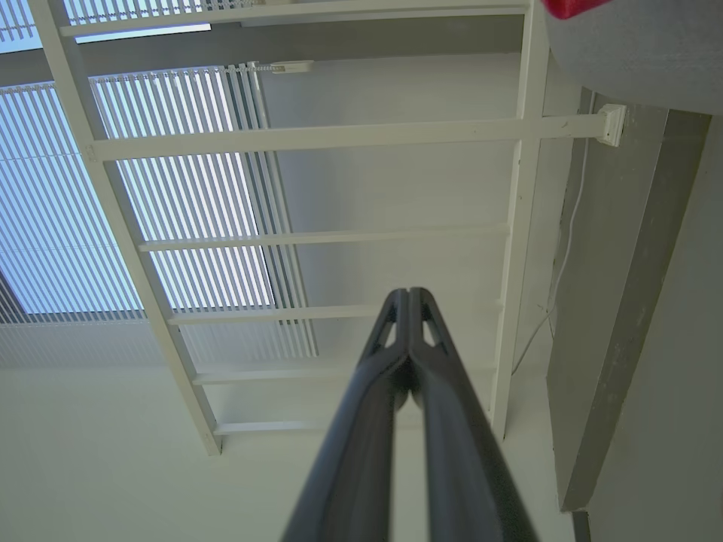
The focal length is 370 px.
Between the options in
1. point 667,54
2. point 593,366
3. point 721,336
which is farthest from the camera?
point 593,366

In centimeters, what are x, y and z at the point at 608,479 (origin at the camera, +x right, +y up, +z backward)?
(61.1, -51.9, -83.6)

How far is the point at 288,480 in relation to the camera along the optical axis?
1.114 metres

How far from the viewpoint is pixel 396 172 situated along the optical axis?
939 millimetres

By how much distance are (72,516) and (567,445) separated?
147.0 cm

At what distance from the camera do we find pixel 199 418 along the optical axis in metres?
1.098

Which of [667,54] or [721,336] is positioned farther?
[721,336]

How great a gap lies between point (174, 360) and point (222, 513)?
492 mm

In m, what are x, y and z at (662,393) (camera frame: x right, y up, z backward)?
(0.567, -0.232, -0.627)

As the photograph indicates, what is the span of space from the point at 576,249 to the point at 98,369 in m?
1.561

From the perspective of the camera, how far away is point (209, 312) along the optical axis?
3.313 feet

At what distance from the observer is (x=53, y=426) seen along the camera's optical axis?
4.210 feet

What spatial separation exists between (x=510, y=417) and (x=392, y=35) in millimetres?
1041

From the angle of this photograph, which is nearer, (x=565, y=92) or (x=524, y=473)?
(x=565, y=92)

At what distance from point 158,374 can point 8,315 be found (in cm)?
54.3

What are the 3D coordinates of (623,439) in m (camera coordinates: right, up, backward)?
(0.593, -0.385, -0.765)

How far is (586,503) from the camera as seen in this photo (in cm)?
94.6

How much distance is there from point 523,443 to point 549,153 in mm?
809

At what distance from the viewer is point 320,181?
0.965 meters

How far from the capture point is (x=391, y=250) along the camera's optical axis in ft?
3.427

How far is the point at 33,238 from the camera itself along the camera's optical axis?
1157mm

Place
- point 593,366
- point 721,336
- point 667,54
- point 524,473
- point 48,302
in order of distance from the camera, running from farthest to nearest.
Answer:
point 48,302
point 524,473
point 593,366
point 721,336
point 667,54

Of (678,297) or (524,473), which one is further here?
(524,473)
